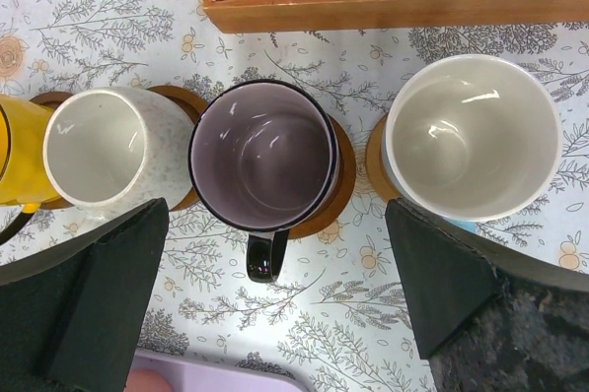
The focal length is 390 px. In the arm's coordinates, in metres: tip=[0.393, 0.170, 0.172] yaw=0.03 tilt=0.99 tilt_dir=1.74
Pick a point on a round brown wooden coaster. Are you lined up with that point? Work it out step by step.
Round brown wooden coaster: pixel (322, 220)
Spot straight below the gripper: (304, 205)
Offset right in the image ≈ 0.001 m
Offset up in the image ≈ -0.012 m
Image right, in the arm's axes = (cos(yaw), sin(yaw)) = (cos(0.03), sin(0.03)) = (1.000, 0.030)
Image up, in the arm's axes = (-sin(yaw), cos(yaw)) = (-0.030, 1.000)
Move = offset right · image right + offset up · image up = 0.001 · (1.000, 0.030) + (-0.012) · (-0.030, 1.000) = (0.001, -0.012) m
New position = tip + move = (0.393, 0.170) + (0.001, -0.012) = (0.394, 0.158) m
Distance to move = √(0.001² + (-0.012)²) = 0.012 m
Lined up (within 0.02 m)? 0.012 < 0.02, so yes
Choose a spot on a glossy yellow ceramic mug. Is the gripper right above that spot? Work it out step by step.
Glossy yellow ceramic mug: pixel (17, 133)
Spot straight below the gripper: (304, 205)
Offset right in the image ≈ -0.201 m
Offset up in the image ≈ 0.050 m
Image right, in the arm's axes = (cos(yaw), sin(yaw)) = (cos(0.03), sin(0.03)) = (1.000, 0.030)
Image up, in the arm's axes = (-sin(yaw), cos(yaw)) = (-0.030, 1.000)
Move = offset right · image right + offset up · image up = -0.201 · (1.000, 0.030) + 0.050 · (-0.030, 1.000) = (-0.203, 0.044) m
New position = tip + move = (0.393, 0.170) + (-0.203, 0.044) = (0.190, 0.214) m
Distance to move = √((-0.203)² + 0.044²) = 0.208 m
Lined up (within 0.02 m)? 0.208 ≥ 0.02, so no
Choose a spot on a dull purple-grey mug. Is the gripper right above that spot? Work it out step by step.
Dull purple-grey mug: pixel (262, 145)
Spot straight below the gripper: (304, 205)
Offset right in the image ≈ -0.046 m
Offset up in the image ≈ 0.047 m
Image right, in the arm's axes = (cos(yaw), sin(yaw)) = (cos(0.03), sin(0.03)) = (1.000, 0.030)
Image up, in the arm's axes = (-sin(yaw), cos(yaw)) = (-0.030, 1.000)
Move = offset right · image right + offset up · image up = -0.046 · (1.000, 0.030) + 0.047 · (-0.030, 1.000) = (-0.047, 0.046) m
New position = tip + move = (0.393, 0.170) + (-0.047, 0.046) = (0.346, 0.216) m
Distance to move = √((-0.047)² + 0.046²) = 0.066 m
Lined up (within 0.02 m)? 0.066 ≥ 0.02, so no
